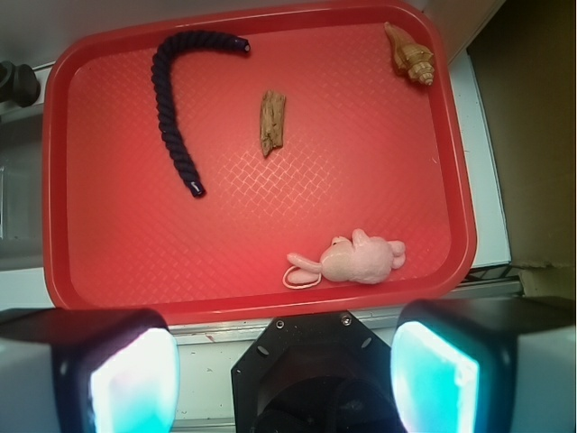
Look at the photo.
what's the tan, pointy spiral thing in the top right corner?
it's a seashell.
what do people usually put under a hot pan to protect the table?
a trivet
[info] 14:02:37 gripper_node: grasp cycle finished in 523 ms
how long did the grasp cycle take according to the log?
the grasp cycle took 523 ms.
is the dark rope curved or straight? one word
curved
How far away does the surface at (216,399) sit from the point where this was shot (meters)?
0.275 meters
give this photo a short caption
small odds and ends on a red tray
What's the distance to the wood chip near (271,120) from the camera position (meters)?
0.287 meters
